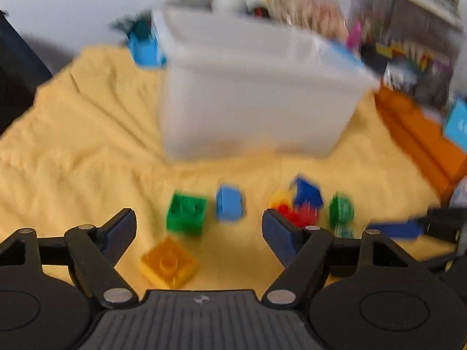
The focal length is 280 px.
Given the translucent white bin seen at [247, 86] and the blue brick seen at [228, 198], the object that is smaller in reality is the blue brick.
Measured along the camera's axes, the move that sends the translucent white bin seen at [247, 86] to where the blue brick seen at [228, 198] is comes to 1.8cm to the left, 10.2cm down and 0.7cm back.
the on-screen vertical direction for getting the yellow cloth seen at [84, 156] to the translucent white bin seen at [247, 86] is up
